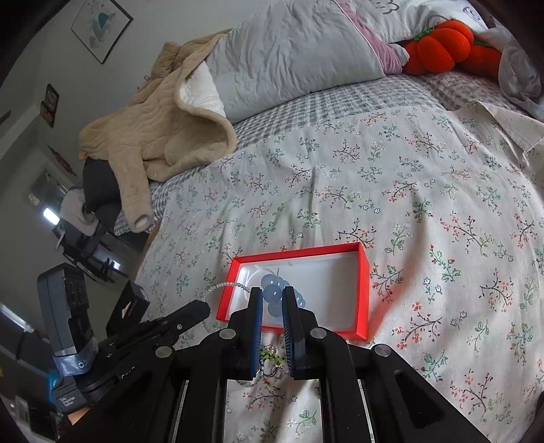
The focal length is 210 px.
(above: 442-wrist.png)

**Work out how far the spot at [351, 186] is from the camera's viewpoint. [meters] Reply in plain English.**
It's about 0.32 metres away.

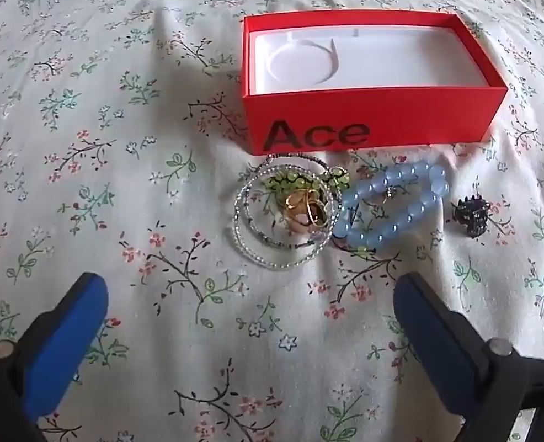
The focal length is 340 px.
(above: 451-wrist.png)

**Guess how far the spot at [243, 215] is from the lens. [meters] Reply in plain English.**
0.21 metres, roughly.

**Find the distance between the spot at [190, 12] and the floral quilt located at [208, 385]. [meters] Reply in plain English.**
About 0.35 metres apart.

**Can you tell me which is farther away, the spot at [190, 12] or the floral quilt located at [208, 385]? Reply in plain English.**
The spot at [190, 12], it's more distant.

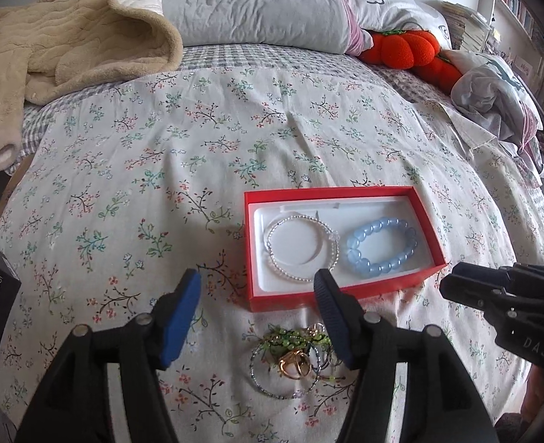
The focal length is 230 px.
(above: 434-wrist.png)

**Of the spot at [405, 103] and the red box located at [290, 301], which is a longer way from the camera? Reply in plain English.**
The farther one is the spot at [405, 103].

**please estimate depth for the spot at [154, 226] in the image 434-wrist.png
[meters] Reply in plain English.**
It's about 0.22 metres away.

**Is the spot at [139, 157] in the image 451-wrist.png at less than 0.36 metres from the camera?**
yes

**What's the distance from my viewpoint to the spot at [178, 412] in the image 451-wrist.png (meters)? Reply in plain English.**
Looks like 0.15 metres.

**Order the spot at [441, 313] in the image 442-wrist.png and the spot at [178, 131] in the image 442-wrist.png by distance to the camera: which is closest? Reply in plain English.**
The closer one is the spot at [441, 313] in the image 442-wrist.png.

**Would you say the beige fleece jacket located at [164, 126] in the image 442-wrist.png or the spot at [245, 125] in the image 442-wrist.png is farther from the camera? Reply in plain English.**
The beige fleece jacket located at [164, 126] in the image 442-wrist.png is the farther one.

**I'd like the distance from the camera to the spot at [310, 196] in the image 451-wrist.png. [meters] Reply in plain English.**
Its depth is about 0.21 metres.

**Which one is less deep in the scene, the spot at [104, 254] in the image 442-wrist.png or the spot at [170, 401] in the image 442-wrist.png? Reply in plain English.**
The spot at [170, 401] in the image 442-wrist.png sits closer.

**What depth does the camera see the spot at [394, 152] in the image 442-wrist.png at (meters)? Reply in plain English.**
Roughly 0.31 metres.

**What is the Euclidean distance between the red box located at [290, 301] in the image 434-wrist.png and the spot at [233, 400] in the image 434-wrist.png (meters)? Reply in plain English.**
They're about 0.10 metres apart.

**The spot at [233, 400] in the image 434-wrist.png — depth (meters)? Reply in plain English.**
The spot at [233, 400] in the image 434-wrist.png sits about 0.14 metres away.

